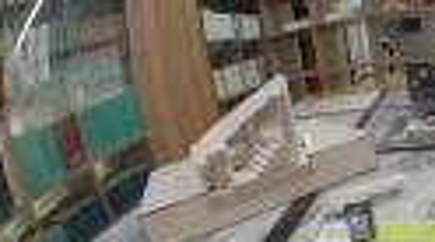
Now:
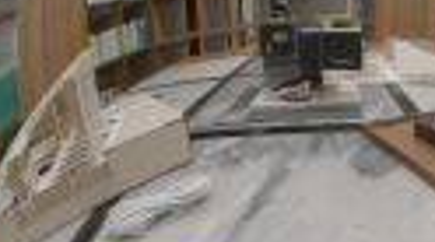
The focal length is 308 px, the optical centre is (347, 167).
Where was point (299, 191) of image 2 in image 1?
out of view
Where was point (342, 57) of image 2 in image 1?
out of view
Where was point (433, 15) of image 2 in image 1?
out of view
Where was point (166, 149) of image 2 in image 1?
[358, 157]
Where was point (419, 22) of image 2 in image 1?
out of view
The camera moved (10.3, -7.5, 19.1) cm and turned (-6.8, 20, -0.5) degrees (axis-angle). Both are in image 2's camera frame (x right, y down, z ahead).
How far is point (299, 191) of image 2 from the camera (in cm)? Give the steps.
In image 1: out of view, so can't triangulate
Estimated depth ~ 44.8 cm
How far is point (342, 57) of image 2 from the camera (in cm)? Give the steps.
In image 1: out of view, so can't triangulate
Estimated depth ~ 71.0 cm
